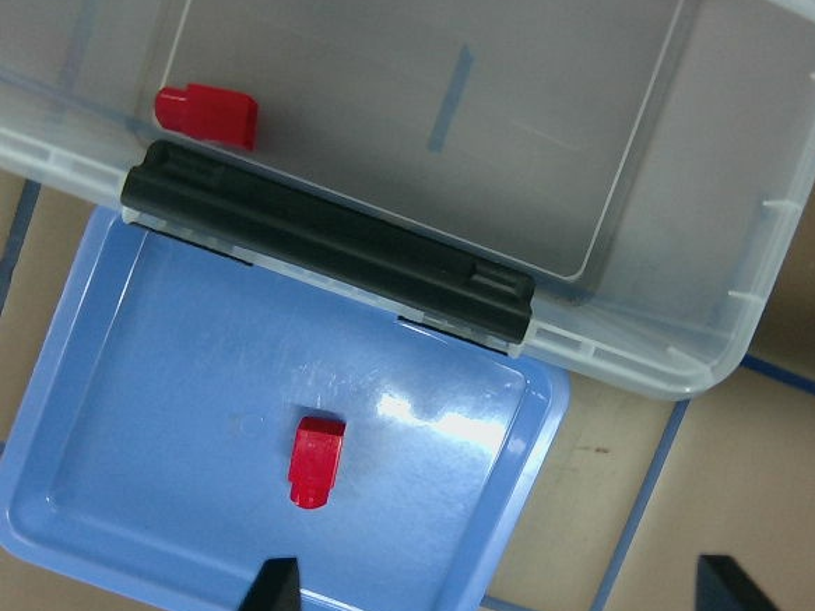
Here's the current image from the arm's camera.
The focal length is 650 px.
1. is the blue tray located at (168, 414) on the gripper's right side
No
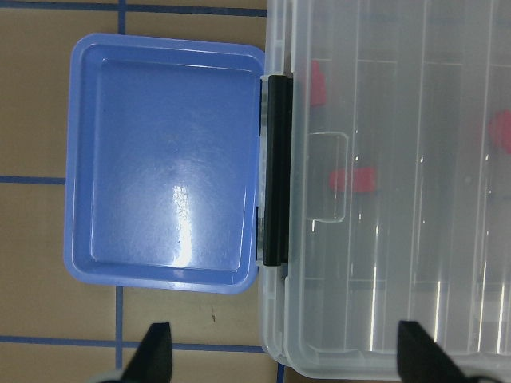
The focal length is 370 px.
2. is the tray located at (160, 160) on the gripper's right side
No
